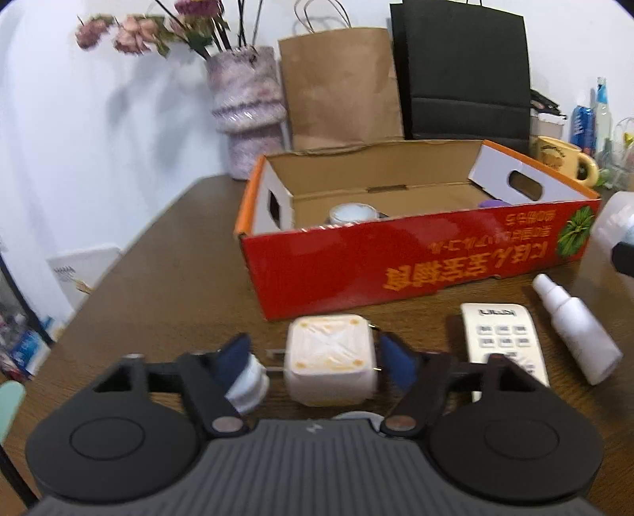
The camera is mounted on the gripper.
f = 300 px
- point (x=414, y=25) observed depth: 35.4 centimeters
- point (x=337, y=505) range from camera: 3.7 centimeters
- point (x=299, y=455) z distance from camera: 4.9 centimeters
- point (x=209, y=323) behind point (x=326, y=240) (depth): 4.3 centimeters
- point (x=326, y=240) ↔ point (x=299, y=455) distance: 13.5 centimeters
